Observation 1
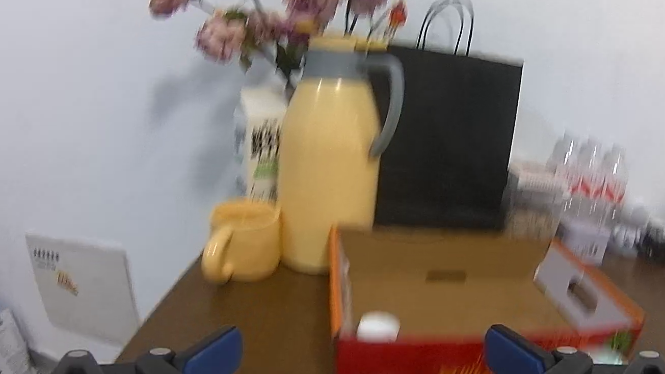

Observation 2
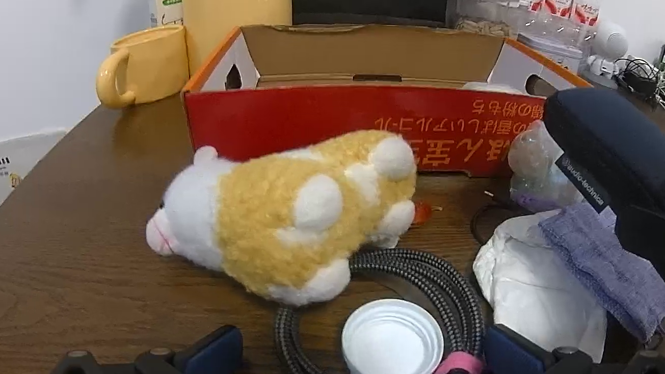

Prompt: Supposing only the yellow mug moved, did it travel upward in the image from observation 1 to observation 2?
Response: yes

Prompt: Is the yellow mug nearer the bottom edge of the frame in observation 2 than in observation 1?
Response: no

